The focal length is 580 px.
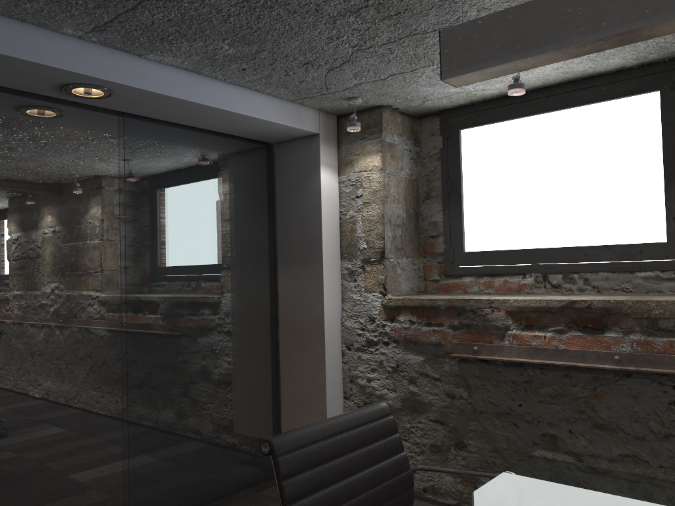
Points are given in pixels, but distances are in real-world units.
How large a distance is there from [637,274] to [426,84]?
1.37 meters

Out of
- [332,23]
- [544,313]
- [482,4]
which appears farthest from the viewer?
[544,313]

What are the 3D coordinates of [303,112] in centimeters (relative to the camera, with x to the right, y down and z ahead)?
(-19, -78, 325)

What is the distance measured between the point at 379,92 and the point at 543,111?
33.9 inches

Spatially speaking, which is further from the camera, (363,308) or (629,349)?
(363,308)

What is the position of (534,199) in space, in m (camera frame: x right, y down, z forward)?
(1.05, -0.29, 3.11)

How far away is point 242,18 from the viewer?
2.14m

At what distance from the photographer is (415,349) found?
3095 millimetres

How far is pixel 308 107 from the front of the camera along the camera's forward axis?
10.8 feet

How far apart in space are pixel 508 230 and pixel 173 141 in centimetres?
185

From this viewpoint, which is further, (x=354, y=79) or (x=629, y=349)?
(x=354, y=79)

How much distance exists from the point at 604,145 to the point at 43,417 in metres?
2.88

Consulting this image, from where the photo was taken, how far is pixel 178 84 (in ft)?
8.61

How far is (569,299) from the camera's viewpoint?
102 inches

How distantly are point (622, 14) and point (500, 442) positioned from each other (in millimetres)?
2196

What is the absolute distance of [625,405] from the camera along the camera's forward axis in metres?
2.44

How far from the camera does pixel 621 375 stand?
8.03 ft

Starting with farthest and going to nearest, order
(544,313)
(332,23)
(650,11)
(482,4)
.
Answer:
(544,313)
(332,23)
(482,4)
(650,11)

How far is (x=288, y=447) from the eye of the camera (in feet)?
4.41

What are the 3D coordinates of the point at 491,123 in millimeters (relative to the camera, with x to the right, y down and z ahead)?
(854, -719, 3243)

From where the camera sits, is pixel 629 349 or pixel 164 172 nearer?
pixel 629 349

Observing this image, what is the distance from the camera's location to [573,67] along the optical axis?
2761mm

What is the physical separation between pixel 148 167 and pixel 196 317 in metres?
0.81
